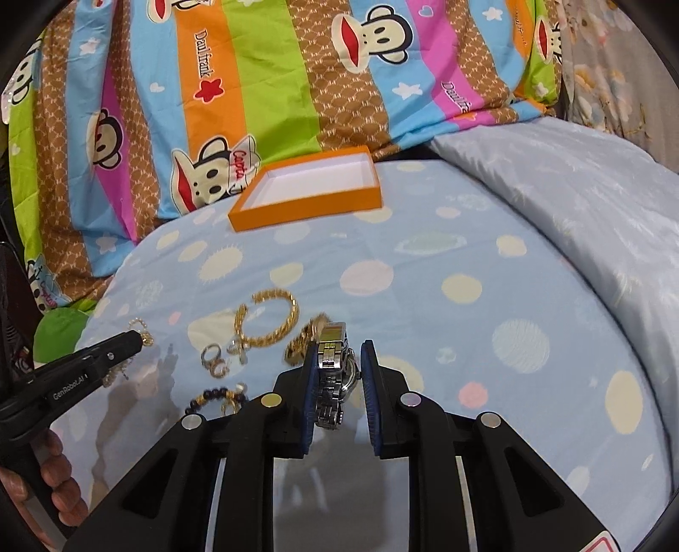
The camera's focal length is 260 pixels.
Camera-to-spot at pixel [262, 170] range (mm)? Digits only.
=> 468
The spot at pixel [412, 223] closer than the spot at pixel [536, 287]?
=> No.
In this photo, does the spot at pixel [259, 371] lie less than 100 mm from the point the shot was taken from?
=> No.
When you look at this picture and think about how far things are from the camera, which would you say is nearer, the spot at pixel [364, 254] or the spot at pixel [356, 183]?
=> spot at pixel [364, 254]
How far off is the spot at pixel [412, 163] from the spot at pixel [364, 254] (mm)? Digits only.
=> 273
